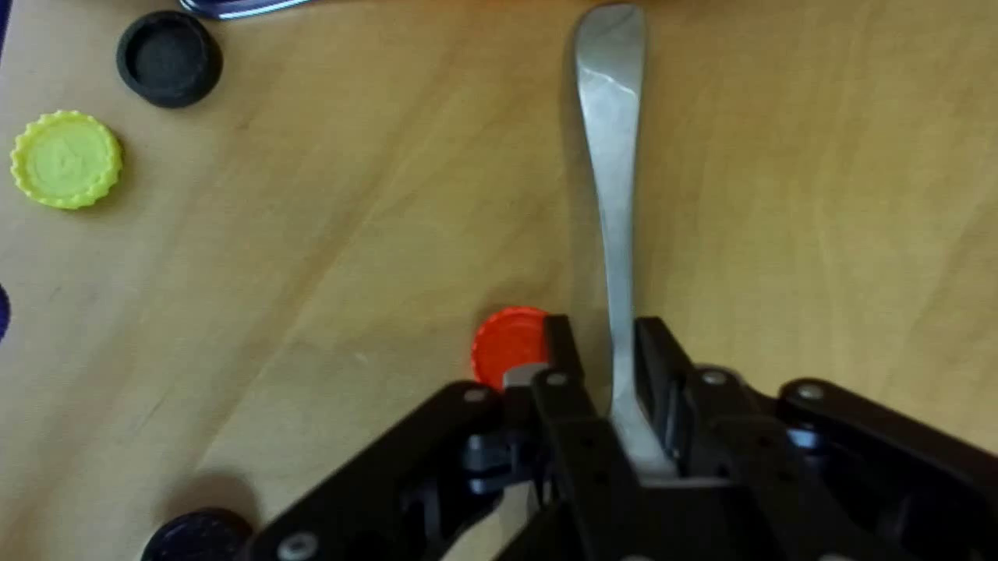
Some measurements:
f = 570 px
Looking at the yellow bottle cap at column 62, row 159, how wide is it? 1.3 inches.
